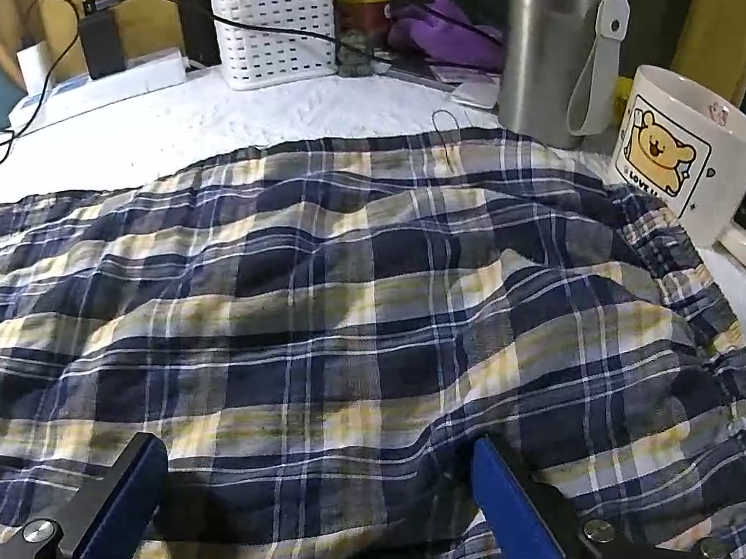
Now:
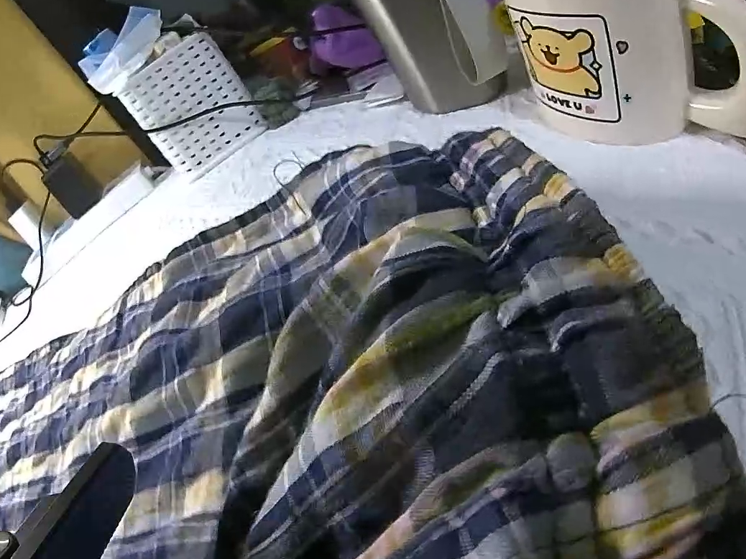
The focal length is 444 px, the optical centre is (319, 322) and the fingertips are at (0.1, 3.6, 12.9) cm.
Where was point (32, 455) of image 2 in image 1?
[24, 317]
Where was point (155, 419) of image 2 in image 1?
[268, 323]
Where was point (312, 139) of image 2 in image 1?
[392, 105]
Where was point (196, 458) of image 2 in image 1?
[343, 383]
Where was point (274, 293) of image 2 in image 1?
[440, 237]
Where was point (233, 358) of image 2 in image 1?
[389, 287]
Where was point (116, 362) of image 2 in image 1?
[192, 241]
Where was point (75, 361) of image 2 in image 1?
[110, 223]
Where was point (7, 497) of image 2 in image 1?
out of view
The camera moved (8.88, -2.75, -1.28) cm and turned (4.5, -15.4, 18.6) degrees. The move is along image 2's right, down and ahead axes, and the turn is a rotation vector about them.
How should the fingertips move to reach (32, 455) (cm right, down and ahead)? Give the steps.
In image 1: (24, 317)
Lens distortion: too large to triangulate
Depth ≈ 20.2 cm
Right of the camera ≈ -16.0 cm
Down from the camera ≈ 7.4 cm
From the fingertips = (right, down, depth) - fingertips = (-16.0, 7.4, 20.2) - (0.1, 3.6, 12.9) = (-16.1, 3.8, 7.3) cm
Would the fingertips close on that exact spot? no
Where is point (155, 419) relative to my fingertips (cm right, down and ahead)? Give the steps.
In image 1: (268, 323)
Lens distortion: small
Corrected for the turn = (268, 323) rotated by (-4.5, 15.4, -18.6) degrees = (395, 355)
Shift in x = 395 - 155 = 240 px
Pixels from centre = 395 - 319 = 76 px
Depth = (focal length × move right - pixels from centre × move ahead) / shift = (444 × 8.88 - 76 × (-1.28)) / 240 = (3942.72 - (-97.28)) / 240 = 4040 / 240 = 16.8 cm
Right of the camera ≈ -6.6 cm
Down from the camera ≈ 3.9 cm
From the fingertips = (right, down, depth) - fingertips = (-6.6, 3.9, 16.8) - (0.1, 3.6, 12.9) = (-6.7, 0.3, 3.9) cm
Would the fingertips close on that exact spot? no
